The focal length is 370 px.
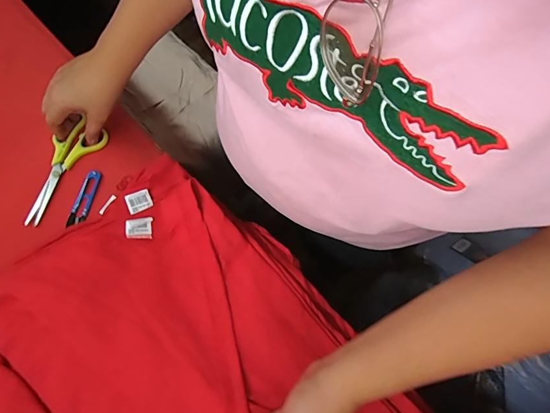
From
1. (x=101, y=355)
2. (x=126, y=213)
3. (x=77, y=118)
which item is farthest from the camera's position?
(x=77, y=118)

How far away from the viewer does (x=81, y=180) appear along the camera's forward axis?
0.533 m

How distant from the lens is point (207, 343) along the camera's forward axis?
430 millimetres

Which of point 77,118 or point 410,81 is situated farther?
point 77,118

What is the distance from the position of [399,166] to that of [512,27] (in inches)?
3.25

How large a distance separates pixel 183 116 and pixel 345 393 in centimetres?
64.3

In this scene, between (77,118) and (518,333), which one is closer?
(518,333)

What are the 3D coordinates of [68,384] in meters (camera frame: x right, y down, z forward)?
(-0.238, 0.205, 0.402)

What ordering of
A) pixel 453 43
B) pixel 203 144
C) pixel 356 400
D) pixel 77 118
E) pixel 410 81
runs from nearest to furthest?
pixel 453 43 → pixel 410 81 → pixel 356 400 → pixel 77 118 → pixel 203 144

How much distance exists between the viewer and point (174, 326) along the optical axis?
1.398 feet

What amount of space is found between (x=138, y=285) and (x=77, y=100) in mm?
260

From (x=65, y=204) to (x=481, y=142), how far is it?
530 millimetres

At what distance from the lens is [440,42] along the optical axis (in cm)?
17.4

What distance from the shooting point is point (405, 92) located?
0.642 feet

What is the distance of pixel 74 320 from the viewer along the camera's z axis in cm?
39.8

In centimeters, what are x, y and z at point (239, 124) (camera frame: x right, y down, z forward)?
(-3.4, -7.7, 34.1)

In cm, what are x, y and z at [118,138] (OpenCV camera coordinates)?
(-24.9, -10.8, 56.1)

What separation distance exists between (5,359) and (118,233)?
7.51 inches

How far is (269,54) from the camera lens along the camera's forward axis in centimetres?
23.3

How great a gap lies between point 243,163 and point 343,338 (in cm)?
26.7

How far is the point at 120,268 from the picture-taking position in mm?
433

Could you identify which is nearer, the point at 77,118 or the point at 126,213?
the point at 126,213

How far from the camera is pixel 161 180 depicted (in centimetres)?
52.3
